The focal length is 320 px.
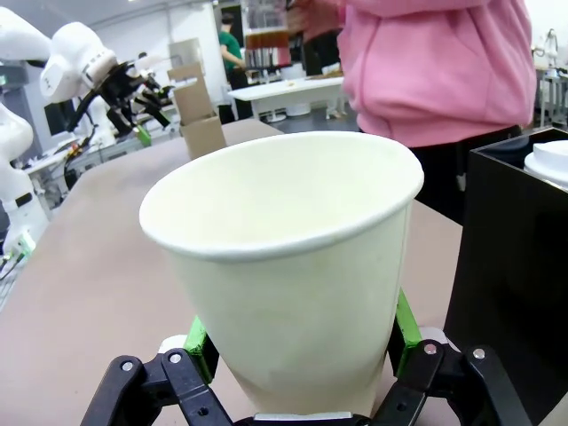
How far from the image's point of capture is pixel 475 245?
0.161m

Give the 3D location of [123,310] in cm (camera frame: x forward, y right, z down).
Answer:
(30.0, -16.7, 9.4)

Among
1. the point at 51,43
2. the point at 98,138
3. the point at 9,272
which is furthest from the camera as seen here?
the point at 98,138

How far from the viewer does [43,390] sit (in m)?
0.206

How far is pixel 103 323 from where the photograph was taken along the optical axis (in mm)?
285

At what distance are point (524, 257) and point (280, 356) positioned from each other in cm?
12.7

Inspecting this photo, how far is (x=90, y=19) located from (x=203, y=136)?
19.721ft

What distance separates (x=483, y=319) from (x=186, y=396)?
0.173 metres

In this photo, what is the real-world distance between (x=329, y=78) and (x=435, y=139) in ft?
5.509

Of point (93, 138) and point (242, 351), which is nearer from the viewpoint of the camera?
point (242, 351)

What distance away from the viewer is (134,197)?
59.4cm

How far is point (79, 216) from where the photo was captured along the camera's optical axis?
573mm

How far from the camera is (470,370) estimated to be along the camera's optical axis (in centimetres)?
8.0

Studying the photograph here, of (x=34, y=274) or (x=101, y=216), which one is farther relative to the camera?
(x=101, y=216)

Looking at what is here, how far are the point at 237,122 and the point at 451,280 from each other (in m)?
0.913

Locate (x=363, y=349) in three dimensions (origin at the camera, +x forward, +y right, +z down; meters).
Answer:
(0.092, 0.024, 0.040)

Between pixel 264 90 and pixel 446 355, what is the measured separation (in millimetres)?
1967

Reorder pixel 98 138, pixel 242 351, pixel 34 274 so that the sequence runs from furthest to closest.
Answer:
pixel 98 138, pixel 34 274, pixel 242 351

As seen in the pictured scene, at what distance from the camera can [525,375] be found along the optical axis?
0.434ft

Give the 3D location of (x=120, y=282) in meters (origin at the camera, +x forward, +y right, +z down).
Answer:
(0.346, -0.195, 0.075)

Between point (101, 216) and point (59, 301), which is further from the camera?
point (101, 216)

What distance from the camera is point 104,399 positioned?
7.4 cm

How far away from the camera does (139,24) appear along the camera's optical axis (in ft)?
16.401
